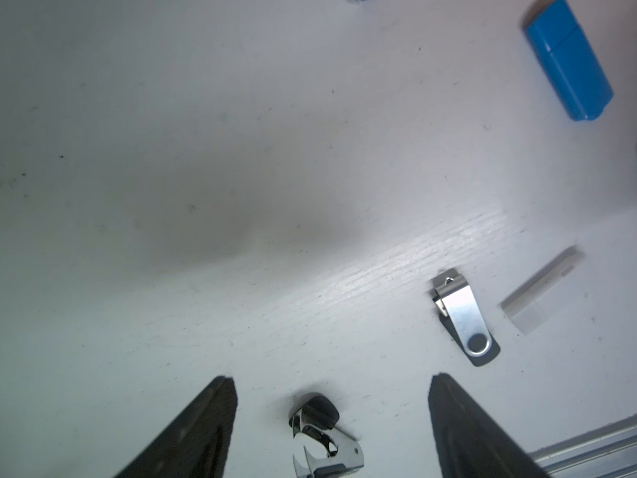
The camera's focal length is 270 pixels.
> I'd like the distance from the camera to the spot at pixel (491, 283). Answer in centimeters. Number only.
14.8
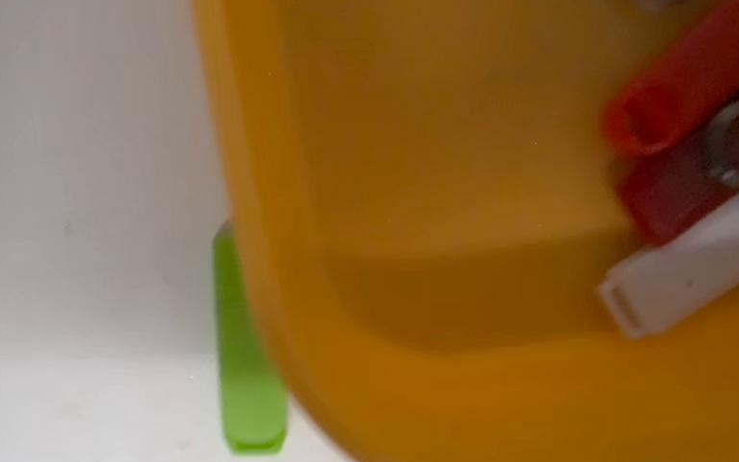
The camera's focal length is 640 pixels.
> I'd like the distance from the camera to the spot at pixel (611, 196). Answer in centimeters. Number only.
19.7
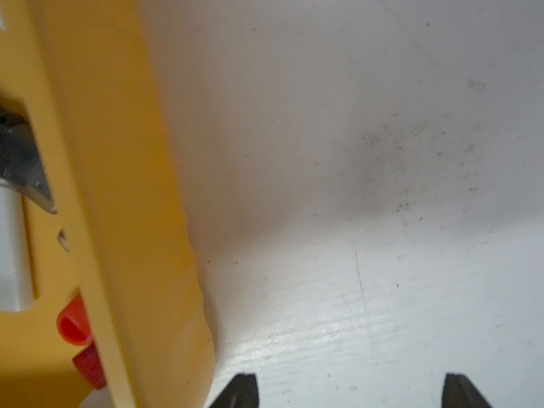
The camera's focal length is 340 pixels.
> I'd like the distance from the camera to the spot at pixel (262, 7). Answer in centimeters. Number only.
12.6
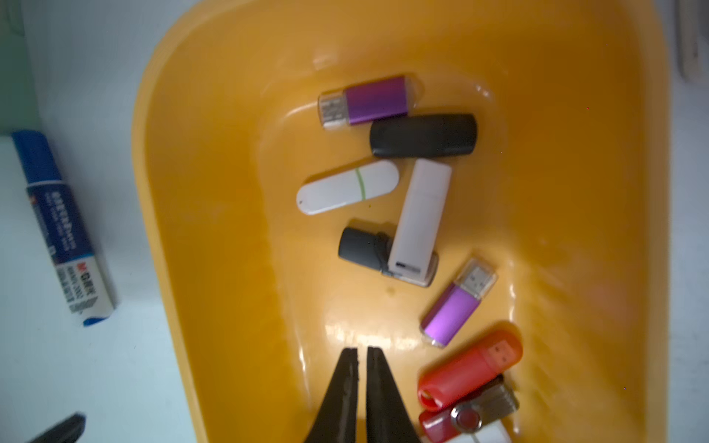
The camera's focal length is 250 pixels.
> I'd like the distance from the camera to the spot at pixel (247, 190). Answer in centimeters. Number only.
13.9
